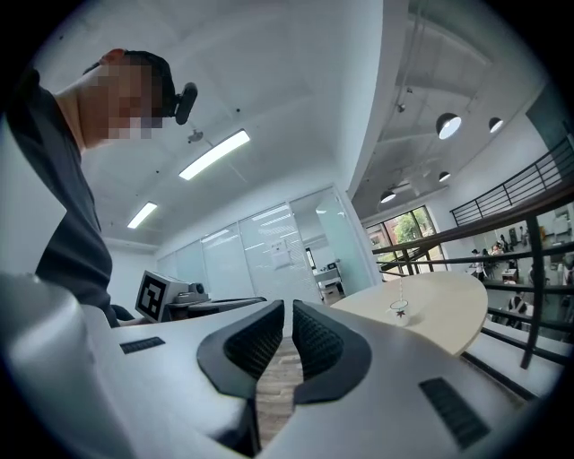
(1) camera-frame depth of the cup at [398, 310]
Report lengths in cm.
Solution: Depth: 38.7 cm.
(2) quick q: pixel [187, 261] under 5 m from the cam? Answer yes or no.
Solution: yes
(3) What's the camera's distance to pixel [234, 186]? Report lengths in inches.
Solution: That's 108.7 in.
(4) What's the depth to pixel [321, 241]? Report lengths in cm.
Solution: Roughly 505.6 cm from the viewpoint.
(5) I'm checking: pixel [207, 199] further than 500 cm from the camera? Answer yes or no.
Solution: no
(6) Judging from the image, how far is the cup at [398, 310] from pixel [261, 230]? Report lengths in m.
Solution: approx 2.256 m
